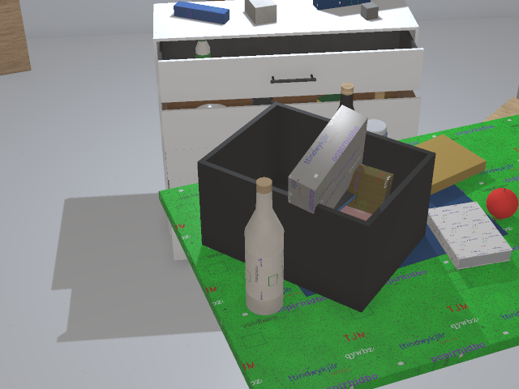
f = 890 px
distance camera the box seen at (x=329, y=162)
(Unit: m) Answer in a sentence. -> The distance between the camera and the box seen at (x=329, y=162) comes out to 1.69 m.
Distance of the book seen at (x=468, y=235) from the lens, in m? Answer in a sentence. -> Looking through the camera, the book seen at (x=468, y=235) is about 1.95 m away.
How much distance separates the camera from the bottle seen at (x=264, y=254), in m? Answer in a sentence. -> Judging by eye, the bottle seen at (x=264, y=254) is 1.70 m from the camera.
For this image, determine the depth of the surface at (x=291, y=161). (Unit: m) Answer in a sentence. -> The surface at (x=291, y=161) sits 2.10 m from the camera.
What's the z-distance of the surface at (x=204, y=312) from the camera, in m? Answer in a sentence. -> The surface at (x=204, y=312) appears at a camera distance of 3.04 m.
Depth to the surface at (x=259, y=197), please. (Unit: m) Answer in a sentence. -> The distance between the camera and the surface at (x=259, y=197) comes out to 1.65 m.
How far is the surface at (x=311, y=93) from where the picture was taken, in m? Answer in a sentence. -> The camera sees the surface at (x=311, y=93) at a depth of 2.92 m.
